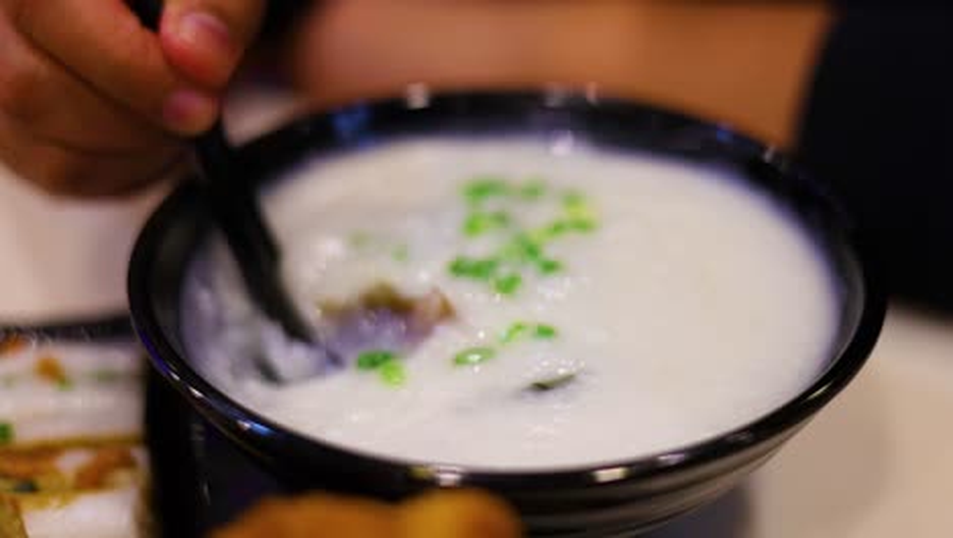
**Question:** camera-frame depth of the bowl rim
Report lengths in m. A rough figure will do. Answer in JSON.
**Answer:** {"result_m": 0.30}

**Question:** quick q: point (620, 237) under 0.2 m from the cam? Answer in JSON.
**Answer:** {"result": false}

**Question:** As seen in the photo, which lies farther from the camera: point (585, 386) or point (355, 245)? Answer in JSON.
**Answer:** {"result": "point (355, 245)"}

